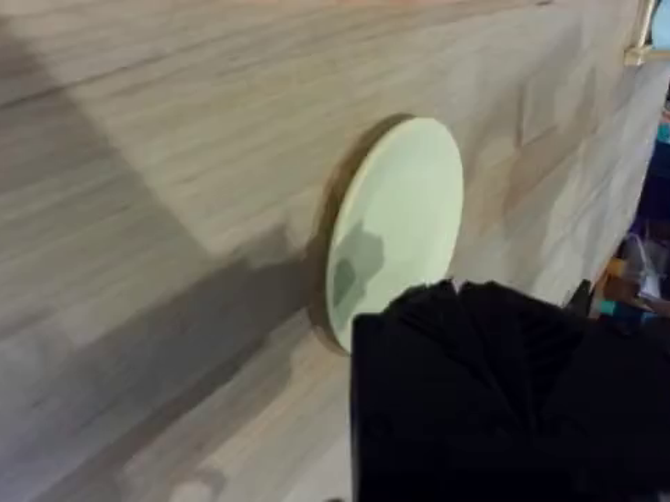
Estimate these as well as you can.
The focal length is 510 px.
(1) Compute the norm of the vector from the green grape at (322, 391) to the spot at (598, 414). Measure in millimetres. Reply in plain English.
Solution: This image doesn't seem to have a green grape in it.
